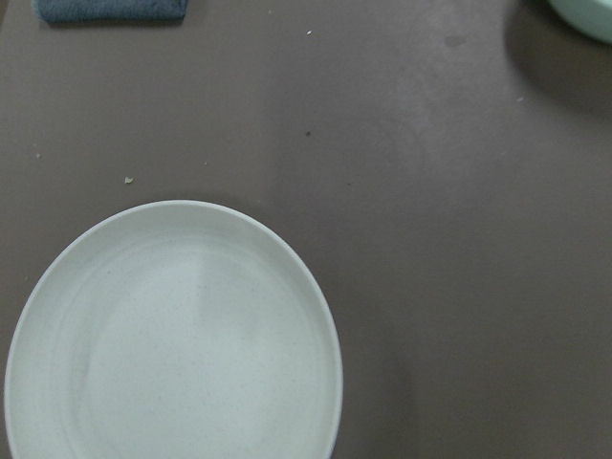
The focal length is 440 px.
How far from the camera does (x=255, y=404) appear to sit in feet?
0.838

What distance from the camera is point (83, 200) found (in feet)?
1.002

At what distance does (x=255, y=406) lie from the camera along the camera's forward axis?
25.5 cm

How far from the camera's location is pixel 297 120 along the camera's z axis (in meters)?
0.291

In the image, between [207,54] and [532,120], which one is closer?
[532,120]

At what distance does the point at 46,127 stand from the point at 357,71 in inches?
8.94

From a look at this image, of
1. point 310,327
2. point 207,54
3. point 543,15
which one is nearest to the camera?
point 310,327

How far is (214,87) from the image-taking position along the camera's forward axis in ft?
1.004

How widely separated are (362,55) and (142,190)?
0.569 ft

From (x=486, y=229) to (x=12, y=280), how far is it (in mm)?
312

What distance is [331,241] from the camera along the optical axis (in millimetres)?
271

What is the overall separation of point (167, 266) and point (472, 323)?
0.187 meters

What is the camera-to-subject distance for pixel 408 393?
245 mm

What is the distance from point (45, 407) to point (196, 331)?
102 millimetres

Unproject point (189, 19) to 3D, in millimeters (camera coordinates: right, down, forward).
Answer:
(-85, -152, 321)

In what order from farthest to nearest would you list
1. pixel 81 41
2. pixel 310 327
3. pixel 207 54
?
pixel 81 41, pixel 207 54, pixel 310 327

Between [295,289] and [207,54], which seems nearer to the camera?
[295,289]

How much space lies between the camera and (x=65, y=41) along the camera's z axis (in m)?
0.336

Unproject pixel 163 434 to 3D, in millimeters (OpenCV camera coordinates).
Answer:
(-85, 122, 261)

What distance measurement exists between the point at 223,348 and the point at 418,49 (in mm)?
226

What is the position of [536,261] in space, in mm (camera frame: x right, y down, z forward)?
(129, 19, 249)

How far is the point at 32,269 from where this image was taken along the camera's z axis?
302mm

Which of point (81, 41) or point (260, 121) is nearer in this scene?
point (260, 121)
